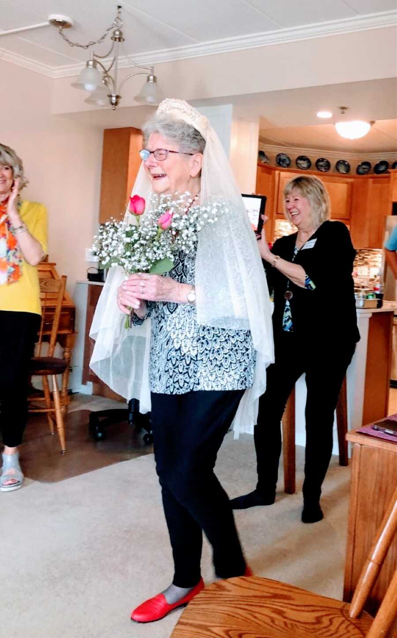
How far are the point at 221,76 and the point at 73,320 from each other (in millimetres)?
1975

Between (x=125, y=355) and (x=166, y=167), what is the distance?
2.02 feet

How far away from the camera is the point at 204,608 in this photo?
1.03 m

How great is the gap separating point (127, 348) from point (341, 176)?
5.88 m

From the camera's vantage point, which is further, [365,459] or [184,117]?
[184,117]

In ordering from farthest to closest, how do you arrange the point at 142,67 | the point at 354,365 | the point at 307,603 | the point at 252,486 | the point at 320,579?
the point at 142,67 → the point at 354,365 → the point at 252,486 → the point at 320,579 → the point at 307,603

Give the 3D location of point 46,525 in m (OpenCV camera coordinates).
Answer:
(-0.60, 0.81, 2.35)

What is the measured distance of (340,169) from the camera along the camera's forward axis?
7191 mm

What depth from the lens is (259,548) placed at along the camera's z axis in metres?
2.27

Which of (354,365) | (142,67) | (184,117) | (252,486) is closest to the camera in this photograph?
(184,117)

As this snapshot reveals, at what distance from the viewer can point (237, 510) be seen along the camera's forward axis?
262cm

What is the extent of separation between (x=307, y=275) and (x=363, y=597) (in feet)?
5.32

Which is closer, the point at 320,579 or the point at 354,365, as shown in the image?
the point at 320,579

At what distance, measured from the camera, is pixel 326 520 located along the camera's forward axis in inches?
102

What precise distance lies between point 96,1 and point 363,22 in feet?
4.85

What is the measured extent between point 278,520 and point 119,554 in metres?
0.74

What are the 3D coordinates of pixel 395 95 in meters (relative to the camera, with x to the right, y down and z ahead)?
(1.18, -1.34, 3.57)

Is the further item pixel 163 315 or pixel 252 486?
pixel 252 486

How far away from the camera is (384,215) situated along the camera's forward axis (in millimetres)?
6992

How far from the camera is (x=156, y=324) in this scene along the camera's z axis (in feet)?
5.40

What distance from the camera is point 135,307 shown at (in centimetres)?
152

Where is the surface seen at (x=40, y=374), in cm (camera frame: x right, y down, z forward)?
(-86, 30, 324)

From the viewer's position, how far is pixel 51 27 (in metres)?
3.73
